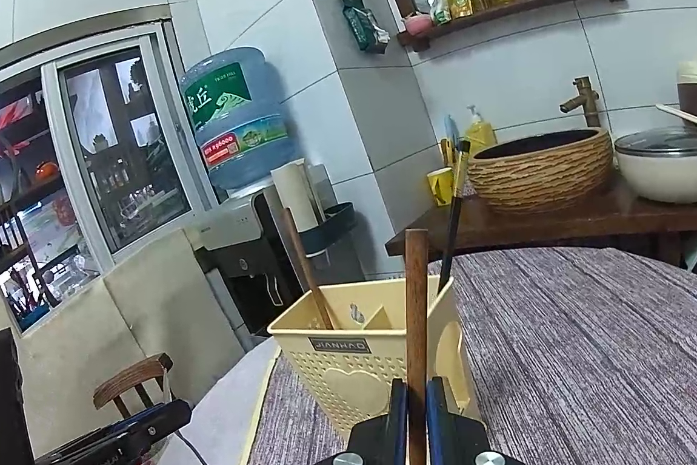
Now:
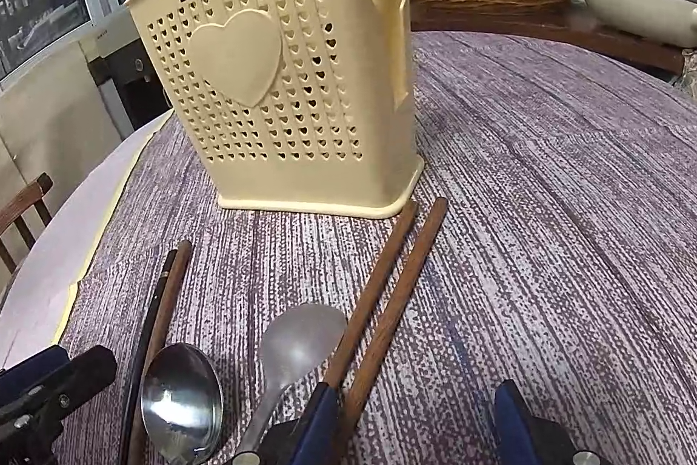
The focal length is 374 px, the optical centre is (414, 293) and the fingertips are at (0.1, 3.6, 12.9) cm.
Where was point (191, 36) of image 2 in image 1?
[325, 370]
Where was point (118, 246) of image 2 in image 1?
out of view
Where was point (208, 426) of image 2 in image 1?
out of view
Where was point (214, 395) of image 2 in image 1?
out of view
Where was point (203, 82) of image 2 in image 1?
[336, 394]
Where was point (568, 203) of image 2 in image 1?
[579, 453]
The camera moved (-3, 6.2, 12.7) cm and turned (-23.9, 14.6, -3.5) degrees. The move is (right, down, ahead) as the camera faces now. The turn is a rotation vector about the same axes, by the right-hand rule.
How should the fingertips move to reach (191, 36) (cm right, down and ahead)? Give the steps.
In image 1: (325, 370)
Lens distortion: too large to triangulate
Depth by eye: about 12.0 cm
Right of the camera: about -10.4 cm
Down from the camera: about -12.1 cm
From the fingertips = (right, down, depth) - fingertips = (-10.4, -12.1, 12.0) - (0.1, 3.6, 12.9) = (-10.5, -15.7, -0.9) cm
Between the fingers? no
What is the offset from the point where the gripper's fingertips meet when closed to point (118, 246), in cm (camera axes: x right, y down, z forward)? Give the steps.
In image 1: out of view, so can't triangulate
Depth by eye: about 21.3 cm
Right of the camera: about -22.1 cm
Down from the camera: about -3.5 cm
From the fingertips = (right, down, depth) - fingertips = (-22.1, -3.5, 21.3) - (0.1, 3.6, 12.9) = (-22.2, -7.1, 8.4) cm
Between the fingers? no
